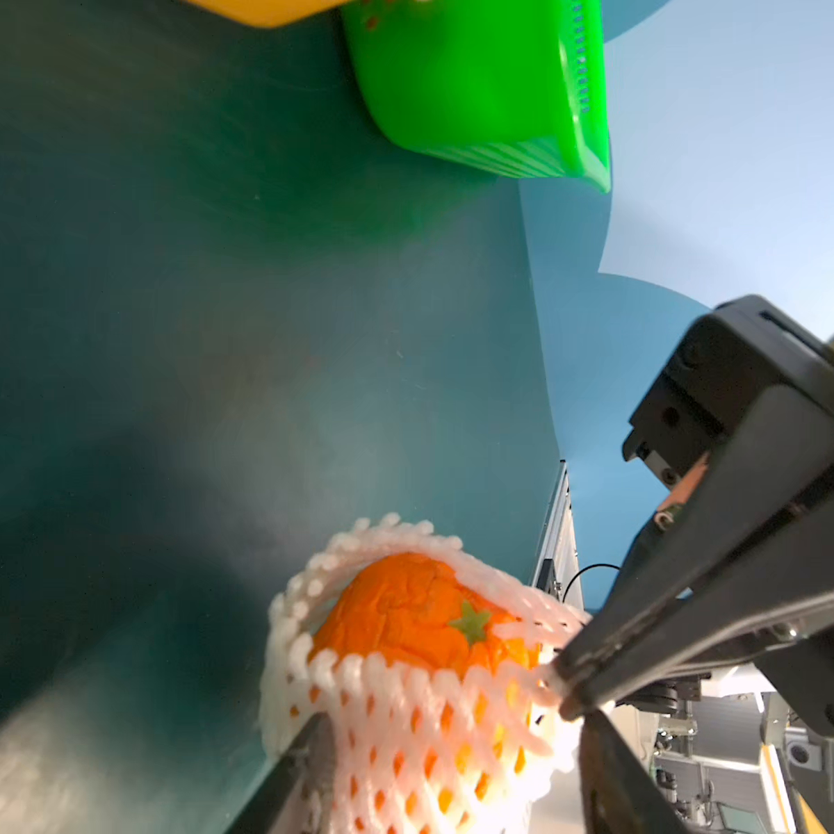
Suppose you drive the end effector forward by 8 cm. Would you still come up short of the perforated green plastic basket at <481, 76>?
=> Yes.
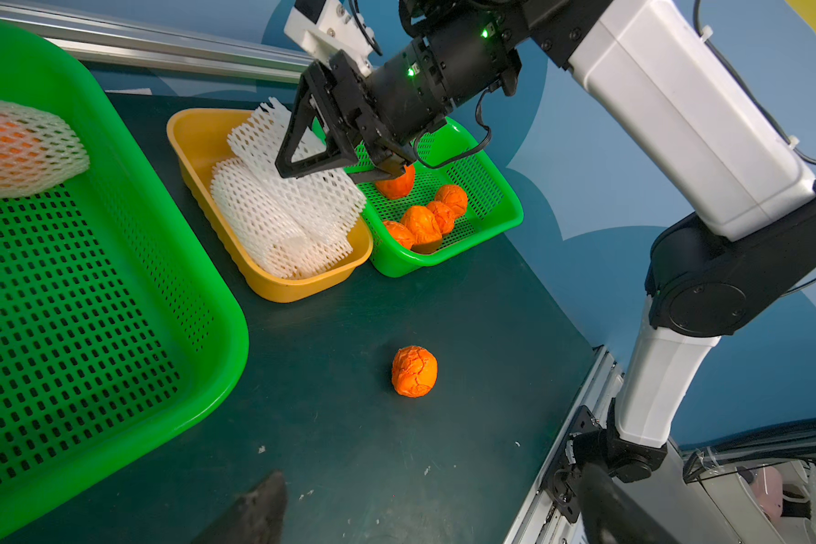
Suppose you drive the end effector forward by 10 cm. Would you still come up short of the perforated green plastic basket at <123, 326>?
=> Yes.
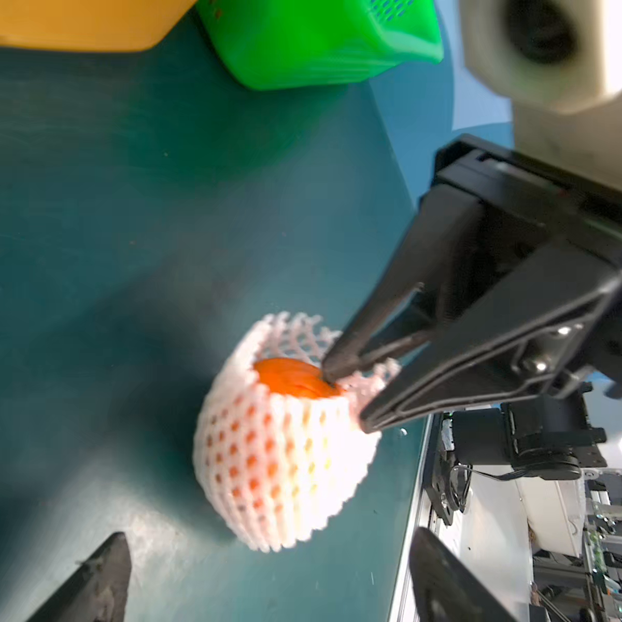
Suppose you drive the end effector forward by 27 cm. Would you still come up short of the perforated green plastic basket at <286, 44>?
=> No.
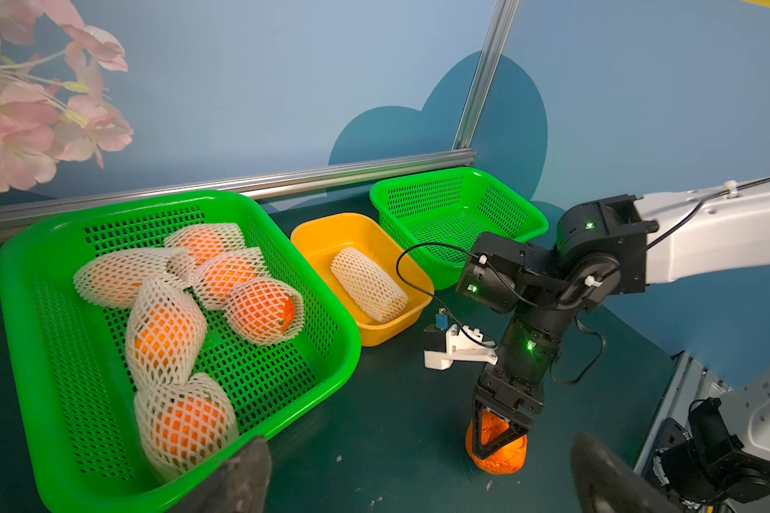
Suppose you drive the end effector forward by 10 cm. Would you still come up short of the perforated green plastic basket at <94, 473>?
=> No.
